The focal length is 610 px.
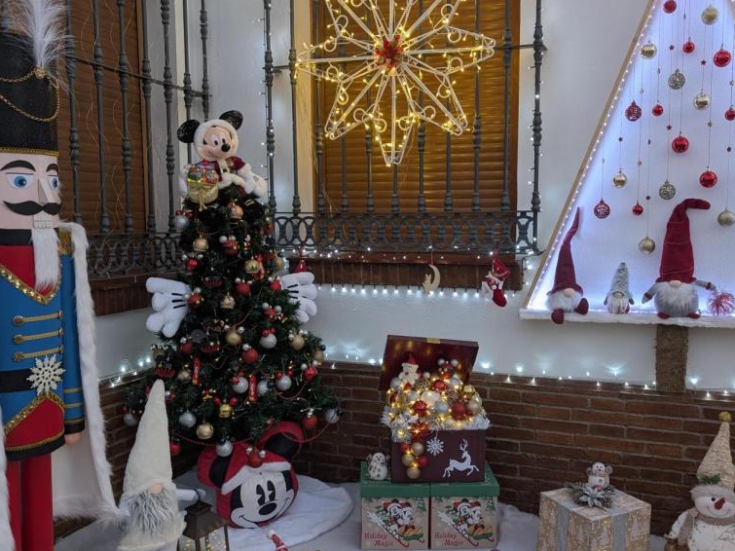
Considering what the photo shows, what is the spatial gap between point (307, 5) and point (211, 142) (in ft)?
4.30

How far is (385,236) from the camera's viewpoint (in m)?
3.42

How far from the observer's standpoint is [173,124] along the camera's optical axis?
366cm

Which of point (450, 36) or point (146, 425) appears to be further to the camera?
point (450, 36)

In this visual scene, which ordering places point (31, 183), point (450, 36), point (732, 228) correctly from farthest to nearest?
point (450, 36) > point (732, 228) > point (31, 183)

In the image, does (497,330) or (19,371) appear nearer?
(19,371)

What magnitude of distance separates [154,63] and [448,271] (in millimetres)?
2164

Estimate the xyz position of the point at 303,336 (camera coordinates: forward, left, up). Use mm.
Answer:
(3010, 312, -299)

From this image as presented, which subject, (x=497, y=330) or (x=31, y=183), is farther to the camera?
(x=497, y=330)

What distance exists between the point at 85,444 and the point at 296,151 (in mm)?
1927

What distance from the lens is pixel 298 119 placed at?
3599 mm

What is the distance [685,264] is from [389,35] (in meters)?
1.88

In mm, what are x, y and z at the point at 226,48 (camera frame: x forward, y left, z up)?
(3698, 840, 1361)

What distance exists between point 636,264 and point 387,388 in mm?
1354

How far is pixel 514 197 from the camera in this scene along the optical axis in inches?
128

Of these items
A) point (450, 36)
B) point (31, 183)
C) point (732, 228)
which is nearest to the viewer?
point (31, 183)

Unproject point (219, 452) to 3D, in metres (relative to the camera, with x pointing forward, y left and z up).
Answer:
(2.85, 0.68, -0.81)

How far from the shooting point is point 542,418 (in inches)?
120

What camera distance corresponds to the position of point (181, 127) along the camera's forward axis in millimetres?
2945

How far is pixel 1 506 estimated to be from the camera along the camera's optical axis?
199cm

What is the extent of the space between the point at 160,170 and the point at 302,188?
89cm

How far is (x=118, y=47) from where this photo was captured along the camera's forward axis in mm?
3607

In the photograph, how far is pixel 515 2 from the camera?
3.19 meters
